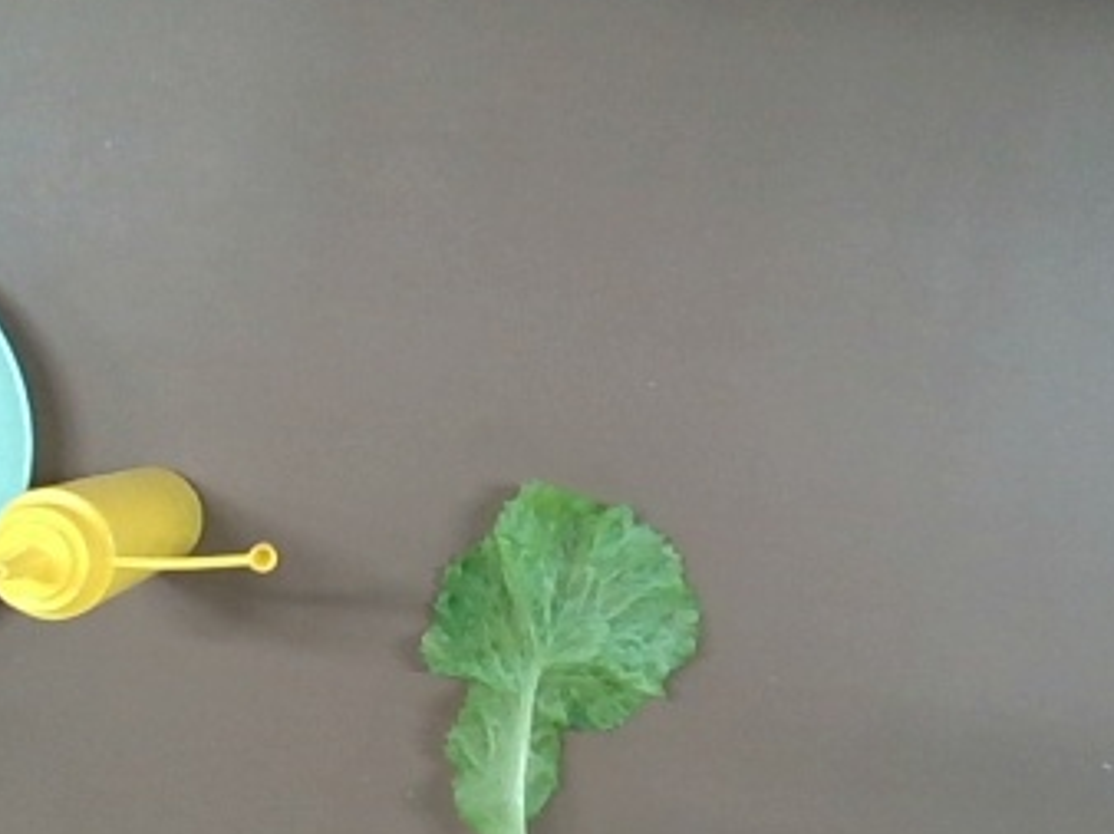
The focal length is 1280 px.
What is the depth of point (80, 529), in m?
0.450
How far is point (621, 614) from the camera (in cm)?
58.3
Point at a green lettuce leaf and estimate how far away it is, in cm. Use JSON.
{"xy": [568, 611], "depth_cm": 57.9}
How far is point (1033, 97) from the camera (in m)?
0.571
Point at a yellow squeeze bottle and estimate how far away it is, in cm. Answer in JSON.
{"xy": [70, 545], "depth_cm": 44.6}
